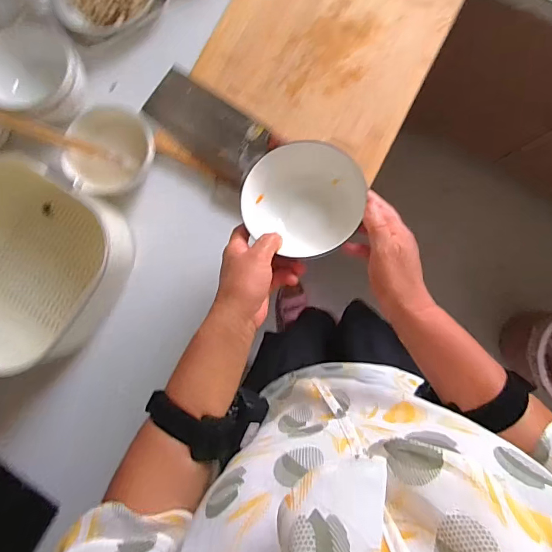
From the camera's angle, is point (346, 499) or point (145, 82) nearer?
point (346, 499)

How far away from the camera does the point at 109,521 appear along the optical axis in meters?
0.340

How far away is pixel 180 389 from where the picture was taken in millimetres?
370

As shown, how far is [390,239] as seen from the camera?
0.378 meters

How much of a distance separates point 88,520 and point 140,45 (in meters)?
0.643

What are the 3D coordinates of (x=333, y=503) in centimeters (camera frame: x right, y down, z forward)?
(2.6, 10.2, 20.1)

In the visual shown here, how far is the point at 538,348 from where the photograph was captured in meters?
1.128

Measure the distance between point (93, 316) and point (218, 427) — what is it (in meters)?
0.262

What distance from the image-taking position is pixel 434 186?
83.56 inches

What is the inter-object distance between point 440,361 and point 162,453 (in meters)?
0.257

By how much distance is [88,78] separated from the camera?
600mm

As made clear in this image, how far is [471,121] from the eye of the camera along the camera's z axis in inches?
73.22

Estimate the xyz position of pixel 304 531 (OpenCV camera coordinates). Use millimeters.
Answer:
(13, 110, 196)

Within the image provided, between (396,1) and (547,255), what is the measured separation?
1.781 metres

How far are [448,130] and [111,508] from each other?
212.0 centimetres

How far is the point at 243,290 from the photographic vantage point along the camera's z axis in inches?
14.73

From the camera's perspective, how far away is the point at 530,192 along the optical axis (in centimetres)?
184.7

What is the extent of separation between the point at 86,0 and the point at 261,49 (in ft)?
1.036

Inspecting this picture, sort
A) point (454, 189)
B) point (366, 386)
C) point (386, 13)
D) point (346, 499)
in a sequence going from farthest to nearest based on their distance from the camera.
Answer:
point (454, 189) → point (386, 13) → point (366, 386) → point (346, 499)

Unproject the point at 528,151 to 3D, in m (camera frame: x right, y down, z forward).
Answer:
(1.171, -0.591, 1.739)

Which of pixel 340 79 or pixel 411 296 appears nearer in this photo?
pixel 411 296

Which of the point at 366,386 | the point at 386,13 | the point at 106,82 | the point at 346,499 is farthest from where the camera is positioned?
the point at 106,82

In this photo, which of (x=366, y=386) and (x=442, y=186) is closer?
(x=366, y=386)
